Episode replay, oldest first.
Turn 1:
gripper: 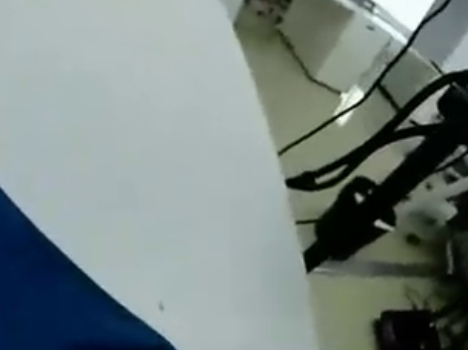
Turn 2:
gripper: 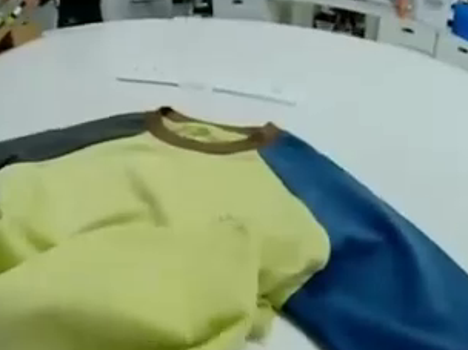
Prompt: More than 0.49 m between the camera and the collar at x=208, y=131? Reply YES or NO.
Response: NO

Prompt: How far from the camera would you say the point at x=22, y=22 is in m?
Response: 1.017 m

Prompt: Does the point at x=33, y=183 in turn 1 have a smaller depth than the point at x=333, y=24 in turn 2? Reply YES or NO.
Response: YES

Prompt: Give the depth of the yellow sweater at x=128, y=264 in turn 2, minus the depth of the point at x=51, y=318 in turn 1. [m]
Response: 0.038 m

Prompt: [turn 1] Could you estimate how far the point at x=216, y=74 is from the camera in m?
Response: 0.332 m

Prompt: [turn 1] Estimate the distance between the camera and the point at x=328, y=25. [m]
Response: 2.491 m

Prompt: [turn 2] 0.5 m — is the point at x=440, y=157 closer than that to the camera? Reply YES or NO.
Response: YES

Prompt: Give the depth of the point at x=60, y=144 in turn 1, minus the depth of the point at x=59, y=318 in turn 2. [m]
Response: 0.066 m

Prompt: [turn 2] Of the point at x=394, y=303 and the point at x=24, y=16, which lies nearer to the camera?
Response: The point at x=394, y=303

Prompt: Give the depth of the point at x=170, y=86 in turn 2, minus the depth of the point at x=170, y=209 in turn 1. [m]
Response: 0.265 m

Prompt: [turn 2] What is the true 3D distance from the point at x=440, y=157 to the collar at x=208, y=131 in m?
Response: 0.268 m

